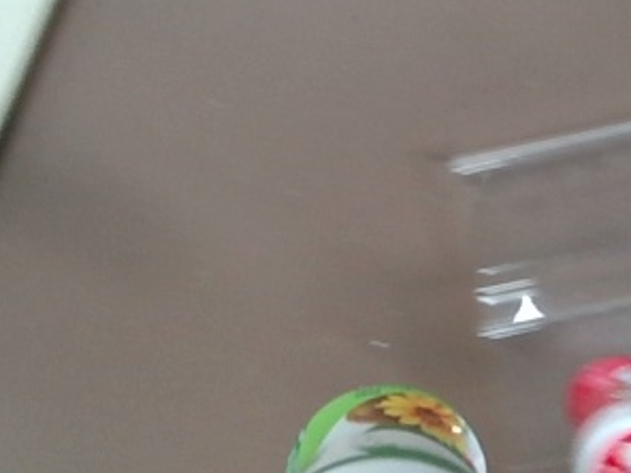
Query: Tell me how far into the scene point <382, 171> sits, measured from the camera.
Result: 19.4 inches
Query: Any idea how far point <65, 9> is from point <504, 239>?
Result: 11.5 inches
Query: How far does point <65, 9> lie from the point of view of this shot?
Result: 20.3 inches
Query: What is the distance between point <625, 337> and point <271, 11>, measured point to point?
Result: 11.2 inches
